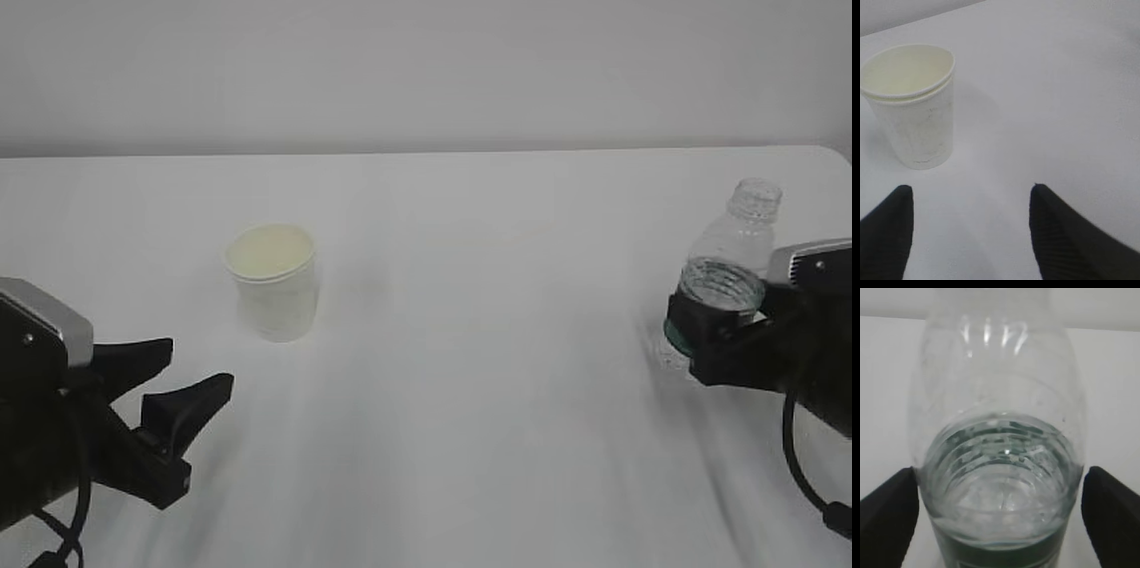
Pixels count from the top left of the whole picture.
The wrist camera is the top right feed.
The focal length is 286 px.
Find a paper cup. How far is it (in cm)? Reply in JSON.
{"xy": [911, 117], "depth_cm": 20.6}
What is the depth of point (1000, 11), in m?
0.51
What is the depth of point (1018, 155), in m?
0.26
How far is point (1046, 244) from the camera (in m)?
0.10
